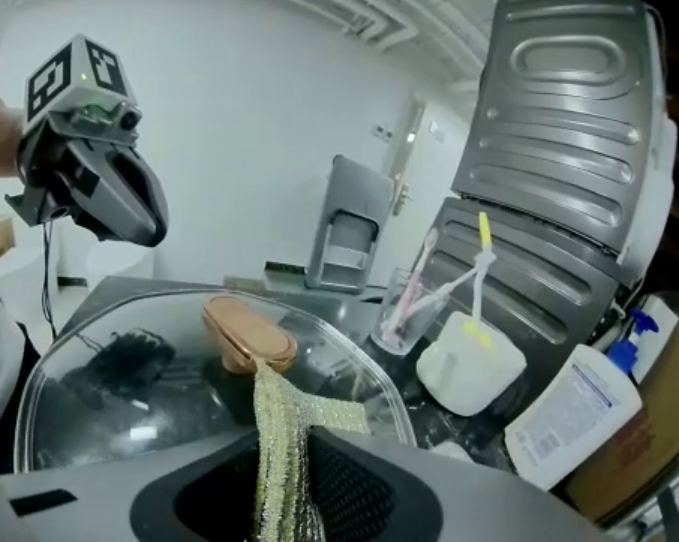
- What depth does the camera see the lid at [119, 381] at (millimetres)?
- Approximately 102mm.
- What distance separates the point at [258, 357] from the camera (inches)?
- Looks like 4.3in.
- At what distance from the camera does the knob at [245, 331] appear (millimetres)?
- Estimated at 116mm.
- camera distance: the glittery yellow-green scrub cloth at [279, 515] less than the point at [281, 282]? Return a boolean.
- true
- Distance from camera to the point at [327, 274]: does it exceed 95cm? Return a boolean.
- true
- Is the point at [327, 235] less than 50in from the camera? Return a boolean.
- false
